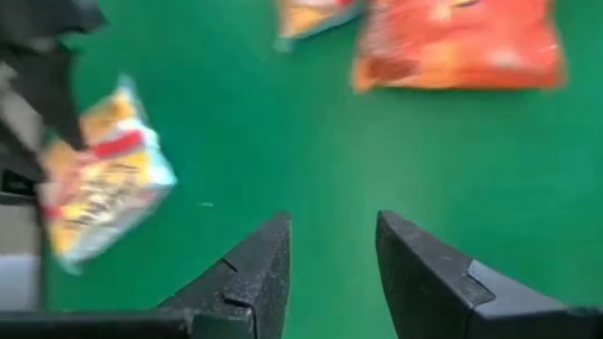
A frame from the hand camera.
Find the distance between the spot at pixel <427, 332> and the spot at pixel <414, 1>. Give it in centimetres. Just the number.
23.3
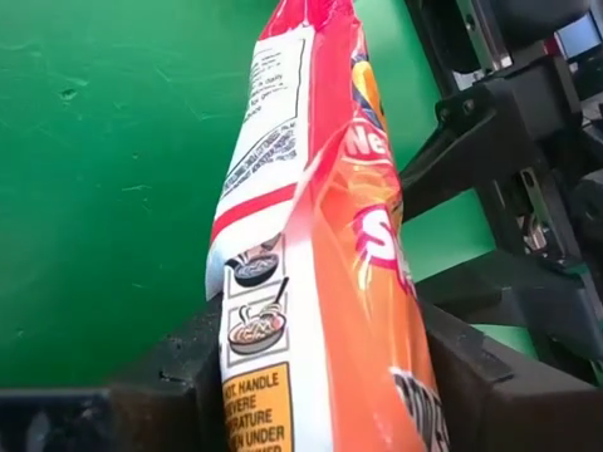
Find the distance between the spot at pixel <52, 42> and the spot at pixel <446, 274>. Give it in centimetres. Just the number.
15.9
